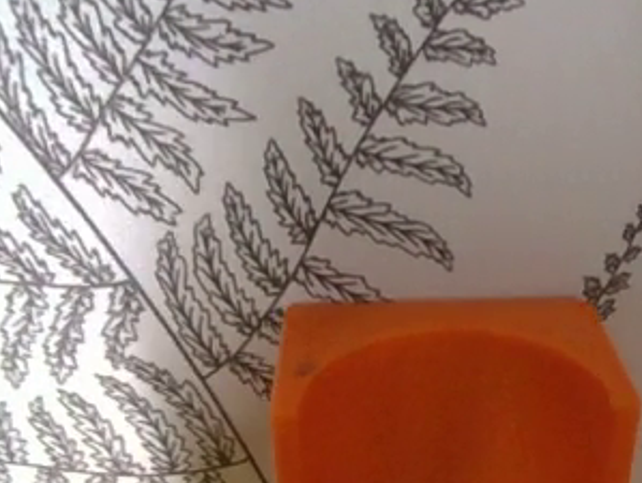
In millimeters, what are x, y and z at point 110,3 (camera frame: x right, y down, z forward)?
(-18, -20, 75)

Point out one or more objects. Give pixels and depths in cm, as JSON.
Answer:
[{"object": "small orange plastic brick", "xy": [447, 462], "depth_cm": 7.9}]

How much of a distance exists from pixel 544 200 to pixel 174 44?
3.7cm

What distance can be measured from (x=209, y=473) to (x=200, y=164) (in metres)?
0.036

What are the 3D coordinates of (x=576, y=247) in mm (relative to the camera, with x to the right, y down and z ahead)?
(26, 1, 83)

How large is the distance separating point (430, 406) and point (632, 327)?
26 mm

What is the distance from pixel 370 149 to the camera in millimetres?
79

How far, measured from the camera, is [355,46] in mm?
76

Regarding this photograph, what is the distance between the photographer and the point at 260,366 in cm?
8.9

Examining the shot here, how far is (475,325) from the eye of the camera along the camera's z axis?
78 mm

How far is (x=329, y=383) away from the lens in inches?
2.97

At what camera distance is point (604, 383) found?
0.072m

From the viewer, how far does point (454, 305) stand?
0.274ft

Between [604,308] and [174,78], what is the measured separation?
1.91 inches

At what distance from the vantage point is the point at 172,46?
0.076 meters
